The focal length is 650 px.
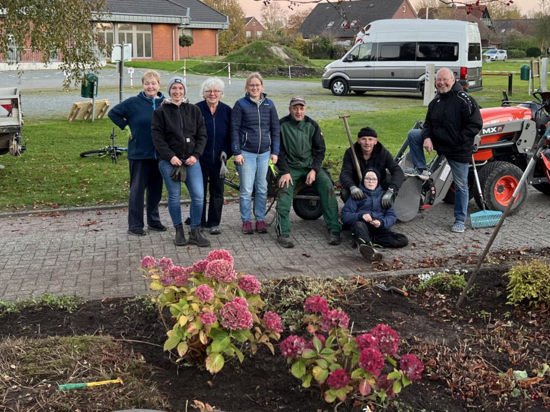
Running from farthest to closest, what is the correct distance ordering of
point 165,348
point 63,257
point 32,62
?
point 32,62
point 63,257
point 165,348

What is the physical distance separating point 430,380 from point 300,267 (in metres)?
2.60

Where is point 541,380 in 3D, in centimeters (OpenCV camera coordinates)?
(157, 104, 387)

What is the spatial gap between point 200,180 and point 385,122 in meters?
10.3

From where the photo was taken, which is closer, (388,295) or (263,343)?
(263,343)

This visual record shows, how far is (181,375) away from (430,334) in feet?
5.71

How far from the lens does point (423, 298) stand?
5.19 metres

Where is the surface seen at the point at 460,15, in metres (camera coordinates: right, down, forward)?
(15.52, -15.95, 54.68)

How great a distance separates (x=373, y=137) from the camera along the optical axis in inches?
285

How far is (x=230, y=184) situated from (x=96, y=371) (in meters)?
4.26

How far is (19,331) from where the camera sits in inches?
179

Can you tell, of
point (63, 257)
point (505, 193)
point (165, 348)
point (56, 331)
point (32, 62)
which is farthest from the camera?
point (32, 62)

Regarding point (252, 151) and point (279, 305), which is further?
point (252, 151)

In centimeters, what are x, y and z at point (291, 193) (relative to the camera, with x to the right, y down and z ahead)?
(19, -14, 739)

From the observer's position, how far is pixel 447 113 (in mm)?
7475

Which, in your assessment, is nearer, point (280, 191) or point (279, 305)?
point (279, 305)

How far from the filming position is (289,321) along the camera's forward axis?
15.3 feet

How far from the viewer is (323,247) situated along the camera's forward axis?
7.04 metres

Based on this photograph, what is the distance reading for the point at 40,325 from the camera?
15.3ft

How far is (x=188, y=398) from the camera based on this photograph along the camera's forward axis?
3669mm

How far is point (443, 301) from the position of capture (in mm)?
5107

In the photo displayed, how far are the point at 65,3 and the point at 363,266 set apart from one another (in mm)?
7147

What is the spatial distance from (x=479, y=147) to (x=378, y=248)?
2292mm
